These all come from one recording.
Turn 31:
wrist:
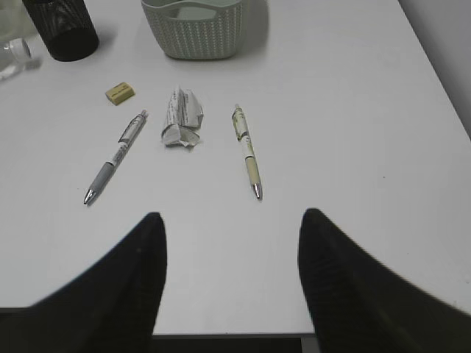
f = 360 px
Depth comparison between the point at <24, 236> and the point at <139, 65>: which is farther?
point at <139, 65>

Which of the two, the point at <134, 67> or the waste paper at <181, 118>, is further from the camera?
point at <134, 67>

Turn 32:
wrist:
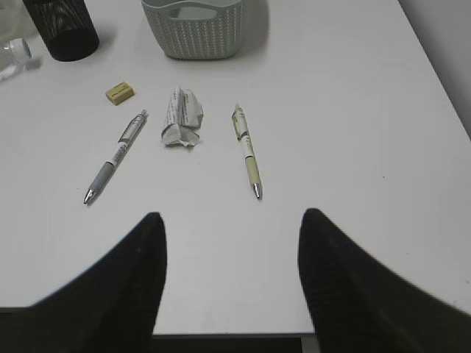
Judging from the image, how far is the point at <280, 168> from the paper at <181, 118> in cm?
13.4

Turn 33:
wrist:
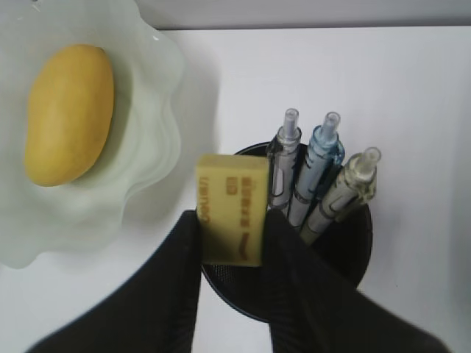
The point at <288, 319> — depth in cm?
8.0

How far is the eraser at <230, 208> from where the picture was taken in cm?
10.8

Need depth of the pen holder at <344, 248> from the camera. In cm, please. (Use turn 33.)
18.5

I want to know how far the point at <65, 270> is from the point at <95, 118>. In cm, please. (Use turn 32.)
20.7

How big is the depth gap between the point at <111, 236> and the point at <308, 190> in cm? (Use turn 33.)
8.1

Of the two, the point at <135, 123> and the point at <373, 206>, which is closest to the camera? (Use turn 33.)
point at <373, 206>

